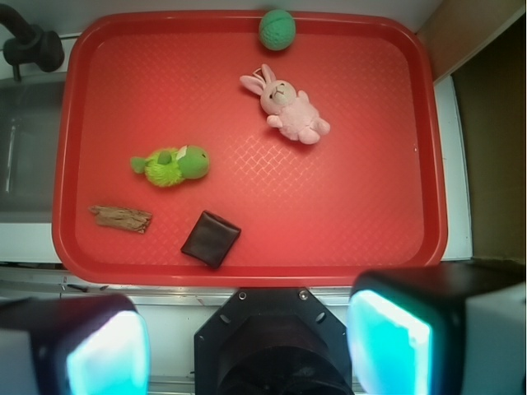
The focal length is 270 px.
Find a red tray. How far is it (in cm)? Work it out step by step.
Location: (246, 267)
Edges: (58, 148), (440, 148)
Span in pixels = 440 - 58 = 382 px
True span: about 40.2 cm
Depth = focal length * true span / span in pixels = 270 * 40.2 / 382 = 28.4 cm
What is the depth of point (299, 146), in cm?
28.7
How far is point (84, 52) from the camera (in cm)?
28.9
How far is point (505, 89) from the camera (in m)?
0.230
